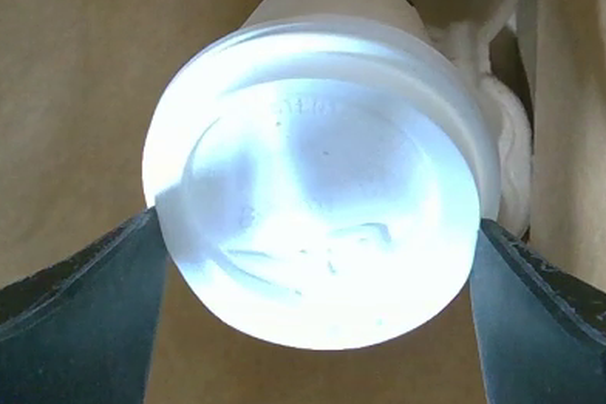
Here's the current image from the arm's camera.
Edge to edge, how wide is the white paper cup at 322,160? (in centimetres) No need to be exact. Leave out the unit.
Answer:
8
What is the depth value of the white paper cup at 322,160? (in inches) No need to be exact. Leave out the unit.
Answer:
5
